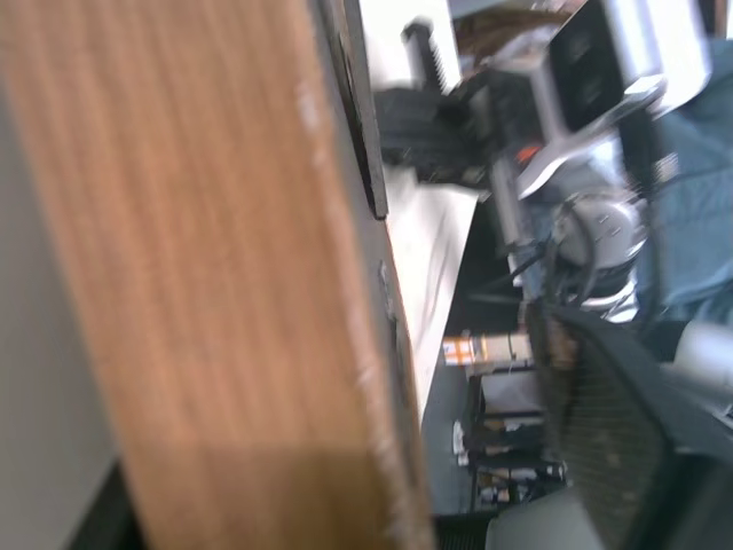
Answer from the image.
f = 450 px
Operator: Which has more distance from the camera: the spot at <29, 295> or the spot at <436, 114>?
Robot: The spot at <436, 114> is further away.
Operator: Give the depth of the spot at <635, 67> relative to the camera. I need it in m. Roughly is fine.
Robot: I'd estimate 0.16 m.
Operator: Estimate the distance from the camera to the spot at <26, 376>. I need it in m. Roughly is fine.
Robot: It's 0.08 m away.
